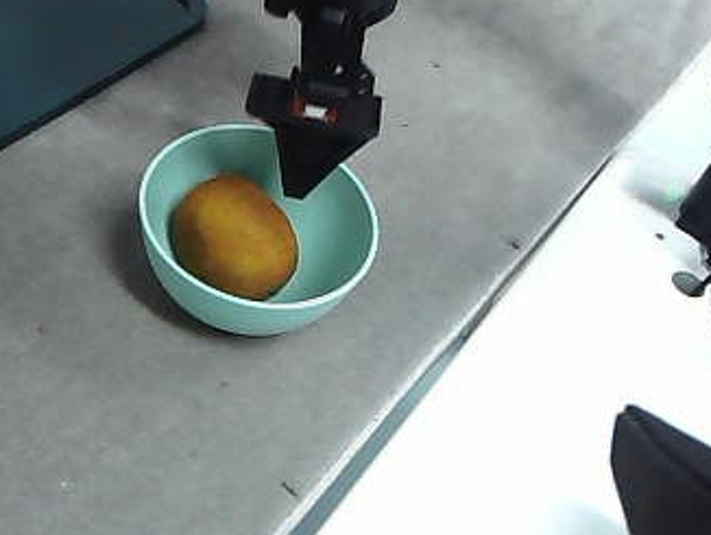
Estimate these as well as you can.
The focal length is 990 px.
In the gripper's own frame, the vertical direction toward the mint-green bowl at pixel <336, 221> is down.
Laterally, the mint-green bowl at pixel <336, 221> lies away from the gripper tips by 4 cm to the right.
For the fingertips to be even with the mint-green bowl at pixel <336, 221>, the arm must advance 38 cm.
